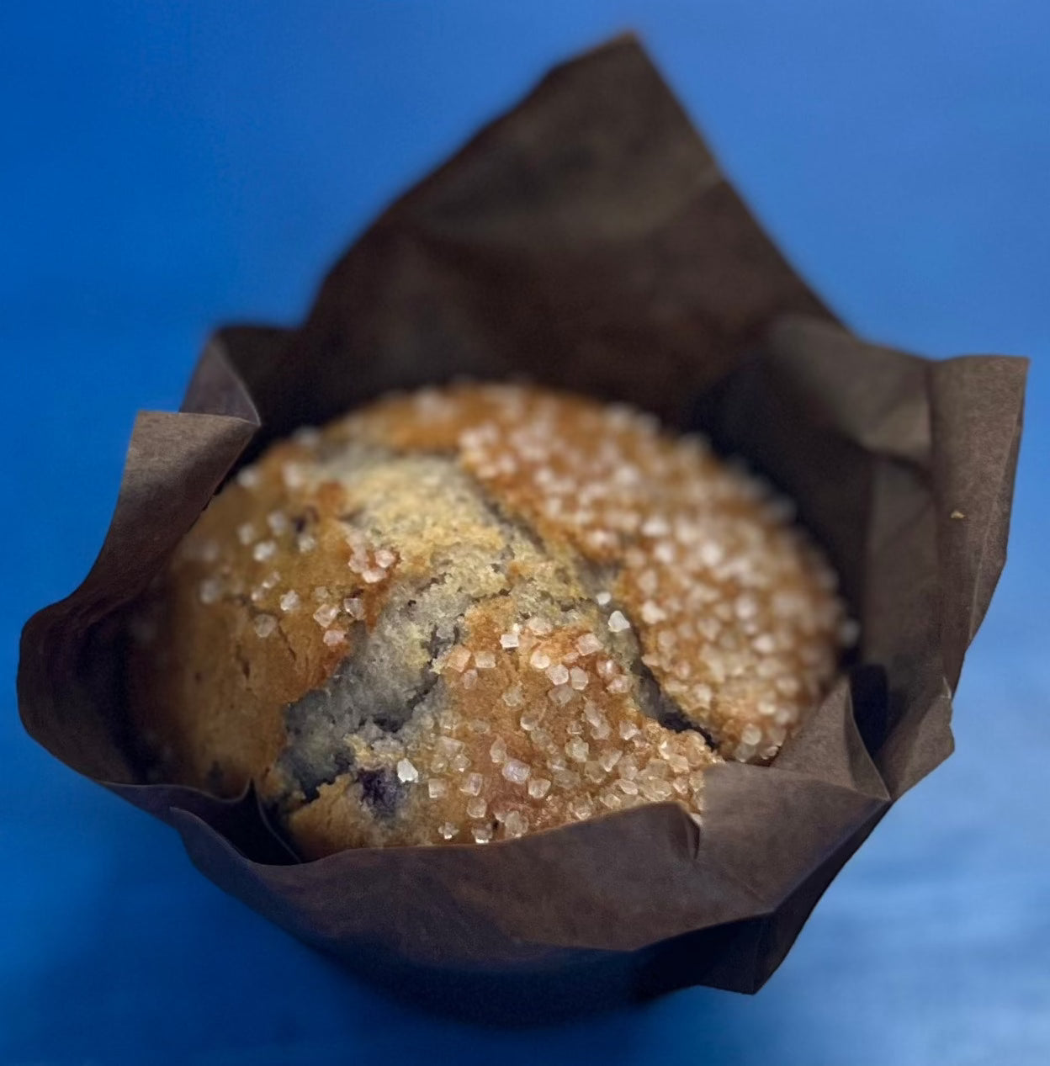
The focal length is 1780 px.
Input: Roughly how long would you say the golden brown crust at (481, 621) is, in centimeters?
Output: 7.2 cm
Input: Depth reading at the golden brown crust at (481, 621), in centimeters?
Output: 17.3 cm
